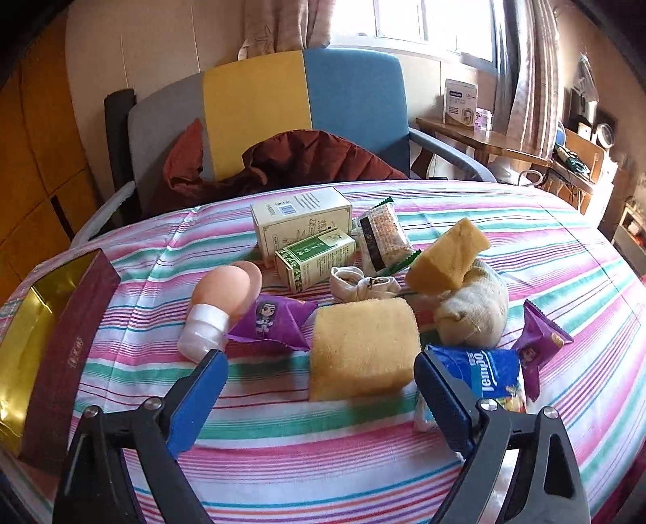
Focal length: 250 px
1. How far away does the green carton near (315, 258) sit from the point where this was shot (metres)? Digits only.
0.212
2. How far away does the yellow sponge block near (361, 347) sit from the point where this was shot (metres)? Digits only.
0.140
3. How far away does the blue packet near (491, 375) sit from the point where this was shot (metres)? Digits only.
0.122
4. How far away does the purple cartoon sachet near (273, 321) sit from the point where this was shot (metres)? Digits only.
0.163
5. How far away does the white carton near (301, 222) sit from the point where this was shot (metres)? Digits only.
0.229
